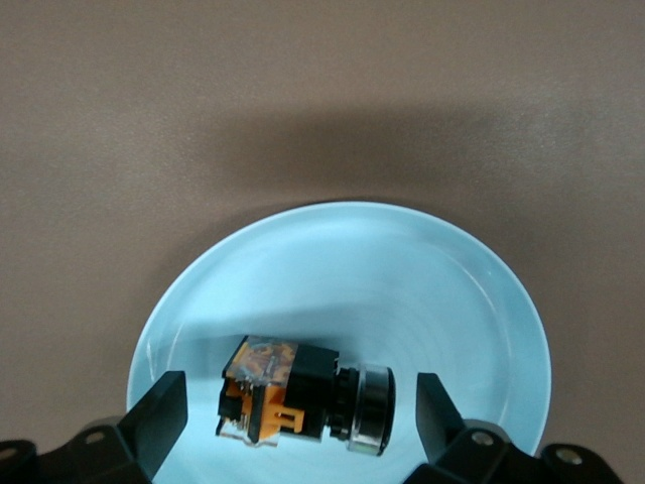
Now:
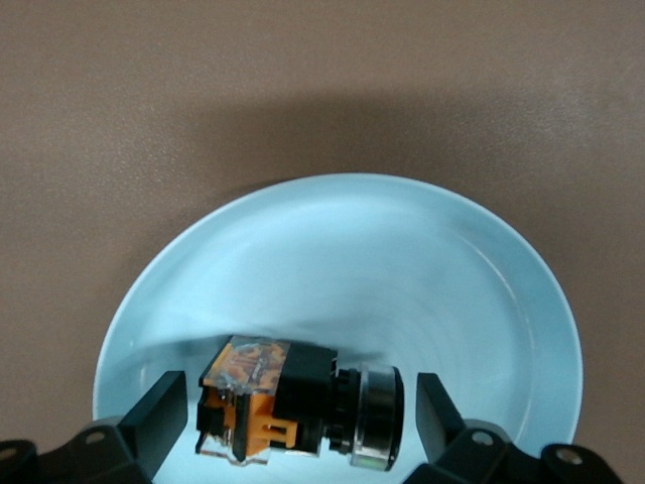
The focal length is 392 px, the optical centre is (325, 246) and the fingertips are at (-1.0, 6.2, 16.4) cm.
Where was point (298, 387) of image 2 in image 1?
[306, 381]
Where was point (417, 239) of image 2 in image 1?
[411, 257]
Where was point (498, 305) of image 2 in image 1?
[480, 316]
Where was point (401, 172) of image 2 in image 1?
[399, 198]
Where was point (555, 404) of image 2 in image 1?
[528, 405]
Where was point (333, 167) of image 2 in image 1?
[337, 187]
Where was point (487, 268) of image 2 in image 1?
[472, 285]
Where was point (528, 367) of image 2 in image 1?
[506, 371]
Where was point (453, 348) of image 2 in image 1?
[440, 352]
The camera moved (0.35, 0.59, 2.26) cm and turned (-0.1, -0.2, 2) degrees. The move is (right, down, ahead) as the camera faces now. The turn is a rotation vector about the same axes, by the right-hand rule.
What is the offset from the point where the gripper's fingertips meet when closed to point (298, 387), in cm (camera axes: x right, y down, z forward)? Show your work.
Same point in image 1: (306, 381)
Lens distortion: small
Corrected for the turn = (306, 381) rotated by (0.1, 0.2, -2) degrees = (312, 381)
Shift in x = 312 - 298 = 14 px
Pixels from centre = 312 - 325 = -13 px
Depth = (focal length × move right - pixels from centre × move ahead) / shift = (392 × 0.35 - (-13) × 2.26) / 14 = (137.2 - (-29.38)) / 14 = 166.58 / 14 = 11.9 cm
Right of the camera = (x - centre x) × depth / focal length = (298 - 325) × 11.9 / 392 = -0.8 cm
Down from the camera = (y - centre y) × depth / focal length = (387 - 246) × 11.9 / 392 = 4.3 cm
From the fingertips = (right, down, depth) - fingertips = (-0.8, 4.3, 11.9) - (-1.0, 6.2, 16.4) = (0.2, -1.9, -4.5) cm
If I closed now, would that point be between the fingertips? no
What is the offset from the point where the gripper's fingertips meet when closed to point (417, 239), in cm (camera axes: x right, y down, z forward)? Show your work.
Same point in image 1: (411, 257)
Lens distortion: small
Corrected for the turn = (411, 257) rotated by (0.1, 0.2, -2) degrees = (413, 253)
Shift in y = 253 - 239 = 14 px
Pixels from centre = 253 - 246 = 7 px
Depth = (focal length × move down - pixels from centre × move ahead) / shift = (392 × 0.59 - 7 × 2.26) / 14 = (231.28 - 15.82) / 14 = 215.46 / 14 = 15.4 cm
Right of the camera = (x - centre x) × depth / focal length = (417 - 325) × 15.4 / 392 = 3.6 cm
Down from the camera = (y - centre y) × depth / focal length = (239 - 246) × 15.4 / 392 = -0.3 cm
From the fingertips = (right, down, depth) - fingertips = (3.6, -0.3, 15.4) - (-1.0, 6.2, 16.4) = (4.6, -6.5, -1.0) cm
If I closed now, would that point be between the fingertips? no
